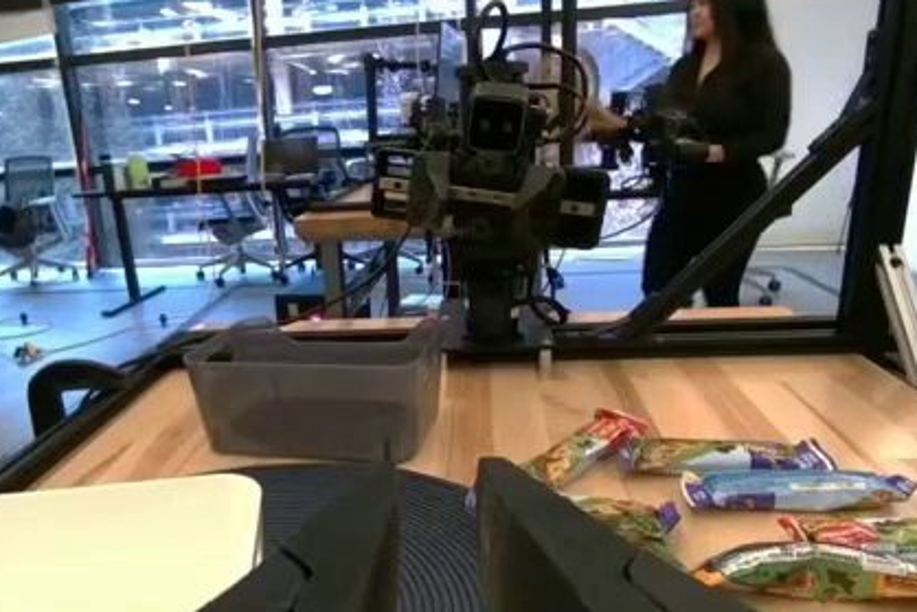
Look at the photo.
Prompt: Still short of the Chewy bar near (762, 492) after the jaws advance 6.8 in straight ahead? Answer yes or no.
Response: Yes

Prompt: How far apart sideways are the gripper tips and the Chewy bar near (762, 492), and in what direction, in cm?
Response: 23.3 cm right.

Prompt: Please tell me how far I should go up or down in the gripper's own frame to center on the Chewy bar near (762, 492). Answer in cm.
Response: 16.9 cm down.

